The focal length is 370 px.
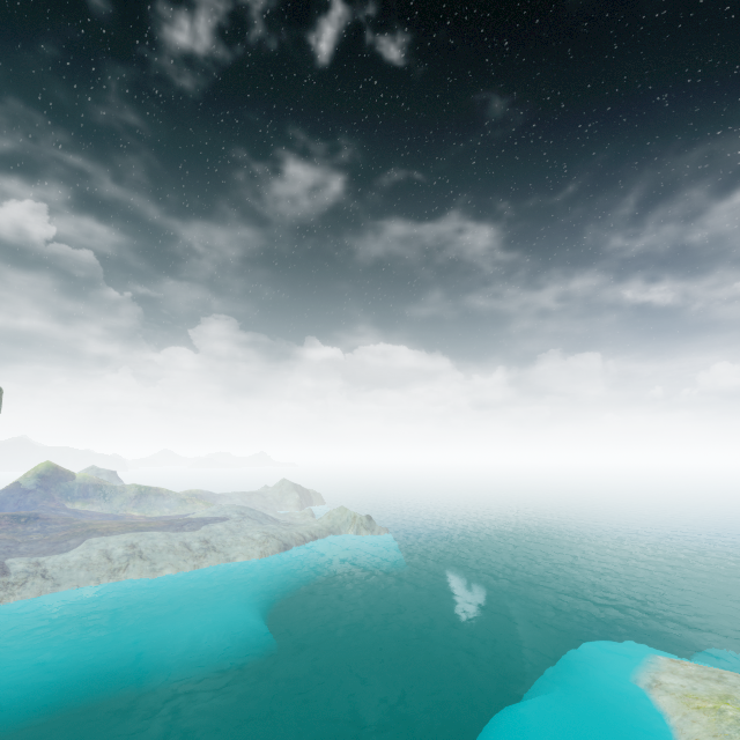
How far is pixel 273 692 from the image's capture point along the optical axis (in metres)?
29.5

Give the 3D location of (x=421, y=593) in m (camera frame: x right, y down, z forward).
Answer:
(7.20, 31.31, 51.78)

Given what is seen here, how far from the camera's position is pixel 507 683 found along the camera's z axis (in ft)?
118

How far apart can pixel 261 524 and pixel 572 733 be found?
44184 millimetres

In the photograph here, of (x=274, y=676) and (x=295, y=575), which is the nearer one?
(x=274, y=676)

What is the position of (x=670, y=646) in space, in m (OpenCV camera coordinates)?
(35.55, 32.81, 43.84)

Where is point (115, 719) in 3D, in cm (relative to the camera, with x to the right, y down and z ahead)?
(-1712, 2349, 2484)

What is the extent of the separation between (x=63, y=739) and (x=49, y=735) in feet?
2.76

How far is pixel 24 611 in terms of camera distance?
30172 mm

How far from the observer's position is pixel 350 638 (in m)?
44.3

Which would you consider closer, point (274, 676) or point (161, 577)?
point (274, 676)

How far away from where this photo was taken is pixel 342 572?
177 feet

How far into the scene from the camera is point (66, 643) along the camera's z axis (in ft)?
88.3

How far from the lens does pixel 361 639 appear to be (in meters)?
44.2

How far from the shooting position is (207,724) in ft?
86.8

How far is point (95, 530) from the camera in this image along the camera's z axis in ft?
138

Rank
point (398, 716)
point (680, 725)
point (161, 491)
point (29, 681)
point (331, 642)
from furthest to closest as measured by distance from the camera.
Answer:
1. point (161, 491)
2. point (331, 642)
3. point (398, 716)
4. point (29, 681)
5. point (680, 725)

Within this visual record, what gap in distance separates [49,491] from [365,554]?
164 ft

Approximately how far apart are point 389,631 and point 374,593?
21.1 feet

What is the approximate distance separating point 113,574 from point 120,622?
7277mm

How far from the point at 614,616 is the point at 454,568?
28.4 meters

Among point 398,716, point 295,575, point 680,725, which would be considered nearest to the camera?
point 680,725

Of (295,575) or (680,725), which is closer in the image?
(680,725)
